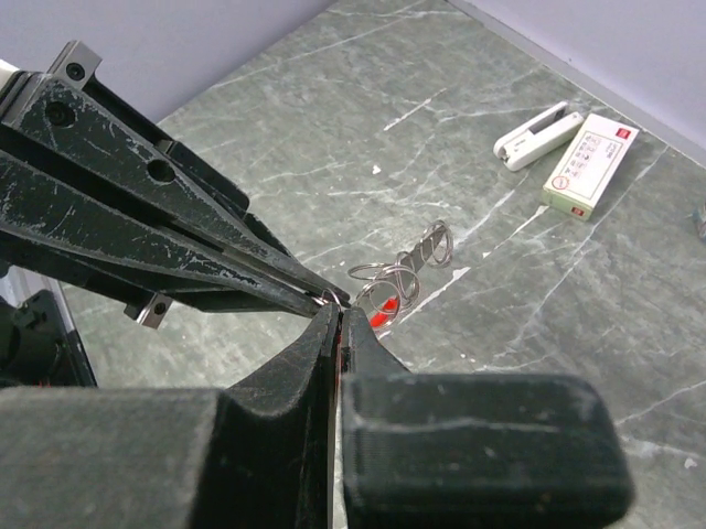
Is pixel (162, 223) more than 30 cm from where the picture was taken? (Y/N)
N.

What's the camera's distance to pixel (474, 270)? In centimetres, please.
48.1 cm.

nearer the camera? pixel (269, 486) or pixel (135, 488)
Pixel (135, 488).

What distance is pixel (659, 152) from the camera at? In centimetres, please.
49.4 cm.

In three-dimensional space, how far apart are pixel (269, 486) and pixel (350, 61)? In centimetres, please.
69.1 cm.

